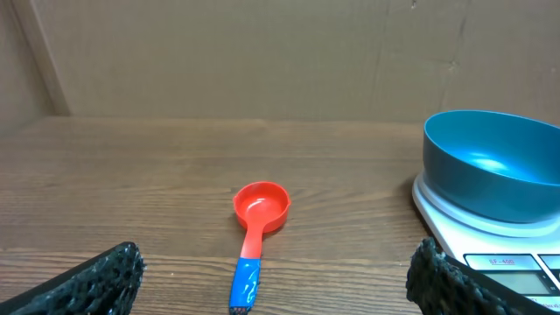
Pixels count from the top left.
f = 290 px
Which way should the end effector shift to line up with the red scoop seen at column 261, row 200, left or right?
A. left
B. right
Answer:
A. left
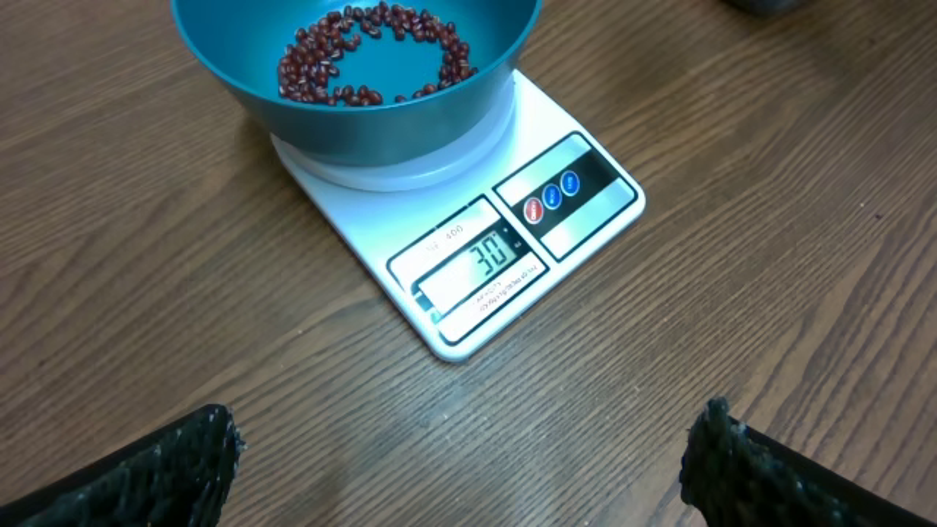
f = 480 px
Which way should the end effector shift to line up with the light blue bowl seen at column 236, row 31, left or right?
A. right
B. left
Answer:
B. left
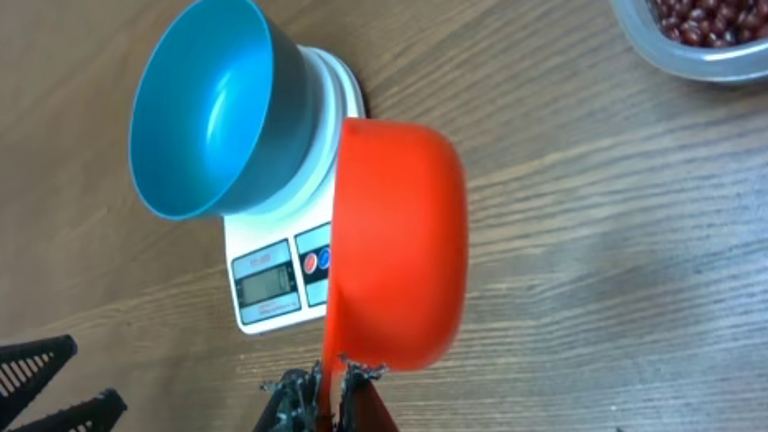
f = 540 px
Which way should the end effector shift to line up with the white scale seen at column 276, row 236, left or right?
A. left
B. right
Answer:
A. left
